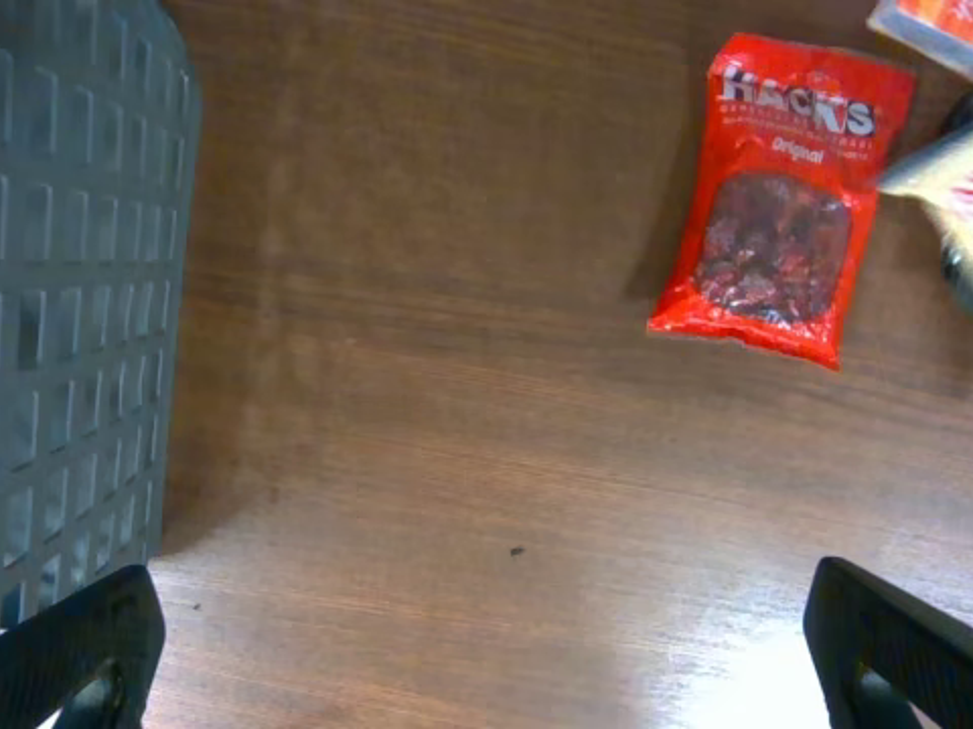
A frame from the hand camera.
Compute the displacement from the fingertips to the snack bag at <807, 102> in the end-effector frame.
(A) 17 cm to the left, 5 cm up, 30 cm forward (B) 17 cm to the right, 5 cm down, 30 cm forward (C) 17 cm to the left, 5 cm down, 30 cm forward (D) 17 cm to the right, 5 cm up, 30 cm forward
-> D
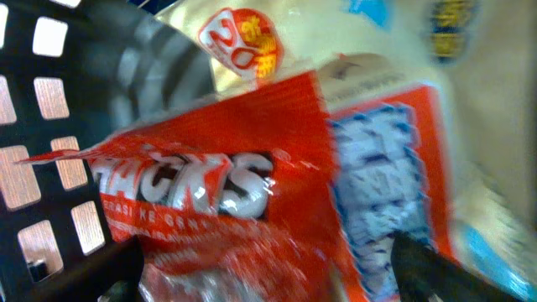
Compute the displacement from the fingertips to the snack bag at <200, 214> in the end-effector frame.
(A) 2 cm to the right, 2 cm up, 0 cm back (B) 2 cm to the left, 2 cm up, 0 cm back
-> B
